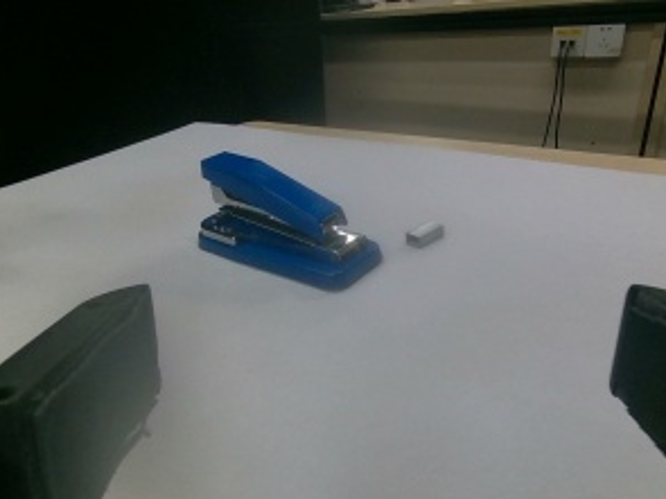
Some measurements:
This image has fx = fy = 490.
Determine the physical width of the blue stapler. Around 5.7 cm across.
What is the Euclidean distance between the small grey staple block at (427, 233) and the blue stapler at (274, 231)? Looks like 9.8 cm.
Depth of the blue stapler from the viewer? It's about 31.1 cm away.
